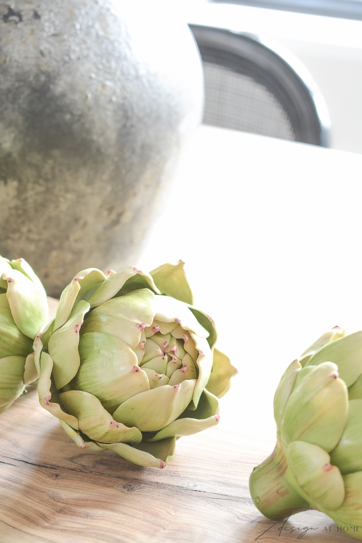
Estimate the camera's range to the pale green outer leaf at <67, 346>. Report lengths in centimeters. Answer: around 44.3 centimeters
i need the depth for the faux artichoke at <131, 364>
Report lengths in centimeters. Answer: around 43.5 centimeters
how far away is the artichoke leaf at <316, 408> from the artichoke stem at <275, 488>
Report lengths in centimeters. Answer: around 6.3 centimeters
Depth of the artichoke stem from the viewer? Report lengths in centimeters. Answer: around 44.0 centimeters
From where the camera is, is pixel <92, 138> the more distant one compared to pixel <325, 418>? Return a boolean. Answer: true
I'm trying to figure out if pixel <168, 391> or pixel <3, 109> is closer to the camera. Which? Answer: pixel <168, 391>
